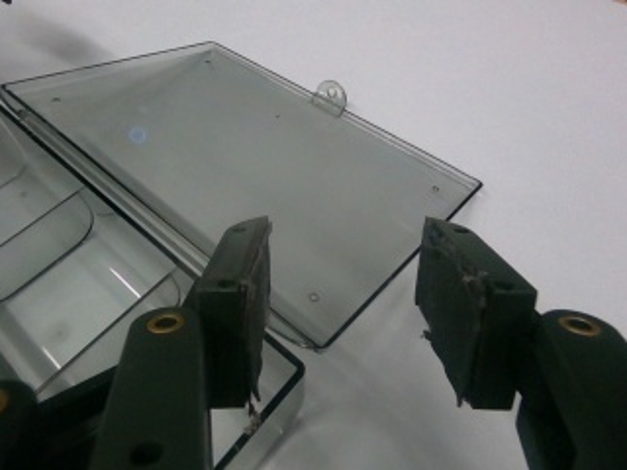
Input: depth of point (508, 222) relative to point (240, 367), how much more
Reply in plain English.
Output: 4.6 in more distance.
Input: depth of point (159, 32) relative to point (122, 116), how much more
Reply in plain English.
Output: 1.8 in more distance.
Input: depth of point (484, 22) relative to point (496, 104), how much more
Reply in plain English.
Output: 1.8 in more distance.
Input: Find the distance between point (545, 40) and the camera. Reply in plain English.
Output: Approximately 10.5 in.
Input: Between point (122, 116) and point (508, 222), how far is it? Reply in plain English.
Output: Best guess: 8.1 in.
